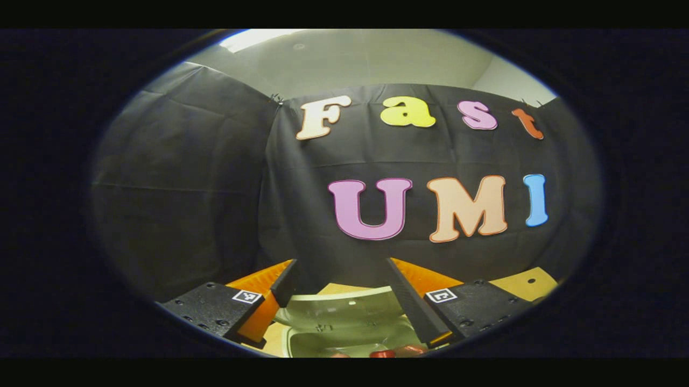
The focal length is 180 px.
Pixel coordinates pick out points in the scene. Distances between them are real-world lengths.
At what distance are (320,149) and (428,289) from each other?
2.363 ft

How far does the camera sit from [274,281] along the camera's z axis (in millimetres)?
99

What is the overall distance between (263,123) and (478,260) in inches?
50.77

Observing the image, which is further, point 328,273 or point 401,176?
point 328,273

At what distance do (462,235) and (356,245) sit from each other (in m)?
0.42

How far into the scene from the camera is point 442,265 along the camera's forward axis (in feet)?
1.83

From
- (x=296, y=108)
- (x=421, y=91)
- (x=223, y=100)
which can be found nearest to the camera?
(x=223, y=100)

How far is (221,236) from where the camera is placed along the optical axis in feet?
1.61

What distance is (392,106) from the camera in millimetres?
685

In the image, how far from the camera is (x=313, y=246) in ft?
2.33

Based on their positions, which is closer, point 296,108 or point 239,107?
point 239,107

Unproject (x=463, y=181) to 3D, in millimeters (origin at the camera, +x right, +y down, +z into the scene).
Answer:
(436, -56, 513)

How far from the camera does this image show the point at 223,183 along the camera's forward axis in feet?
1.73

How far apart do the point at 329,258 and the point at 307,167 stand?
46.4cm

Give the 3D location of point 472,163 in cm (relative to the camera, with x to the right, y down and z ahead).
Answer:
(49.8, -14.0, 51.1)

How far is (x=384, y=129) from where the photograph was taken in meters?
0.66

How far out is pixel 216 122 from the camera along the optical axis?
0.49m

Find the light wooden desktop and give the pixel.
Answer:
(525,282)
